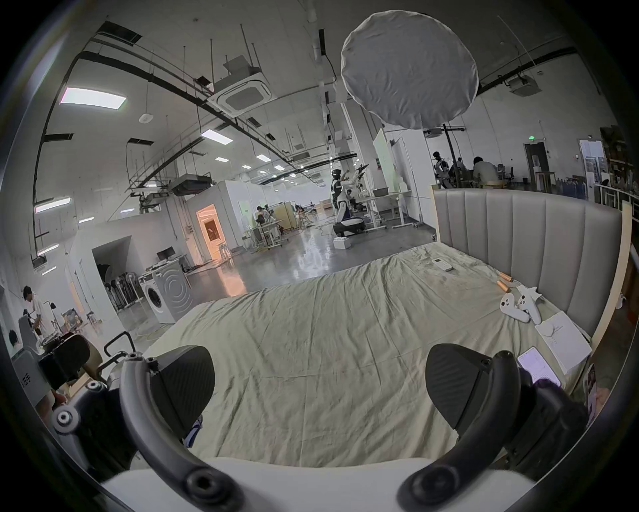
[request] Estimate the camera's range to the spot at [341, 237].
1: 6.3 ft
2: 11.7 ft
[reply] 2
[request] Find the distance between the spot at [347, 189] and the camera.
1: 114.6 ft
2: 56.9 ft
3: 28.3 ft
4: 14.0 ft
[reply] 4
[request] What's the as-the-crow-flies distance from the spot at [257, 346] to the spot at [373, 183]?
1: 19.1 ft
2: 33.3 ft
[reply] 1
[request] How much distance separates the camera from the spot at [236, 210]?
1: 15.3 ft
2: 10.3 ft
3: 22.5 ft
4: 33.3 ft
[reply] 3
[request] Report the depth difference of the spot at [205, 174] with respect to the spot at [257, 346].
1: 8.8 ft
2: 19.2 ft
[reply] 2
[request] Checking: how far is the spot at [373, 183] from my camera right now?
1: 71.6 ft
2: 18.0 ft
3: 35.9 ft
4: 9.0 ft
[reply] 2
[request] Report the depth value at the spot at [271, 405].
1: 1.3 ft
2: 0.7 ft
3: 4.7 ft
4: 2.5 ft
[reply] 1
